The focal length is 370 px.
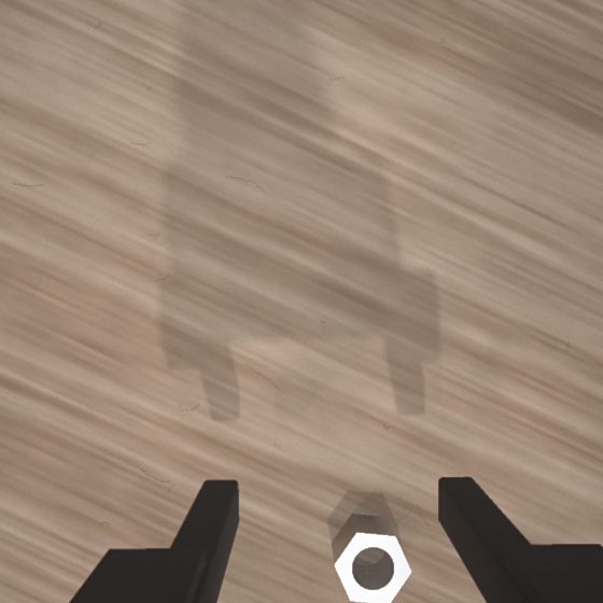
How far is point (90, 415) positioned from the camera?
0.504 feet

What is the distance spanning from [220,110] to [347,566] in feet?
0.62

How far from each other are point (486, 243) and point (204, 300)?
122 mm

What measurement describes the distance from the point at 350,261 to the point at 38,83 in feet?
0.50

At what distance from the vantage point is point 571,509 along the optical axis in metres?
0.16

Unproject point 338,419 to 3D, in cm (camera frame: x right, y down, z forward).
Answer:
(1.6, 5.0, 15.5)

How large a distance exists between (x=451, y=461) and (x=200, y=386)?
0.11 meters

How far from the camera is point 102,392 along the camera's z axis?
15.4 cm

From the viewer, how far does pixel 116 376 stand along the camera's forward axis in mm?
154

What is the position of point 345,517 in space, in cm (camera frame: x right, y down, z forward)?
(1.8, 9.0, 15.4)

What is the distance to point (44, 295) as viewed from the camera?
0.505 ft

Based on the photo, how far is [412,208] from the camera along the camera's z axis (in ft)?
0.51

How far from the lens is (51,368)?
15.4cm

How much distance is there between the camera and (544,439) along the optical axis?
156 mm
